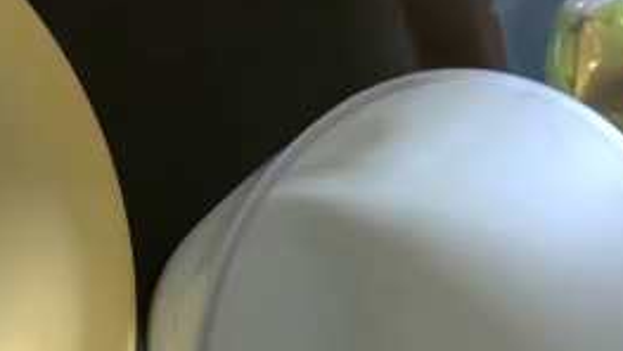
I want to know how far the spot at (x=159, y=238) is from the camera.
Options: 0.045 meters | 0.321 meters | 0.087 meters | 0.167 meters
0.167 meters
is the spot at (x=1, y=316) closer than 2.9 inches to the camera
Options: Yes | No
No
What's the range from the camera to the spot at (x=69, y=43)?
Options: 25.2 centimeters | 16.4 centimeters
16.4 centimeters
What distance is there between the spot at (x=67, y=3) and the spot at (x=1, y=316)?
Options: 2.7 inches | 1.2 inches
2.7 inches
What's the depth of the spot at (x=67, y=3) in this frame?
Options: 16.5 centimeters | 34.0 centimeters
16.5 centimeters
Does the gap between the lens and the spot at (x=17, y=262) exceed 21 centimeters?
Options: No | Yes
No
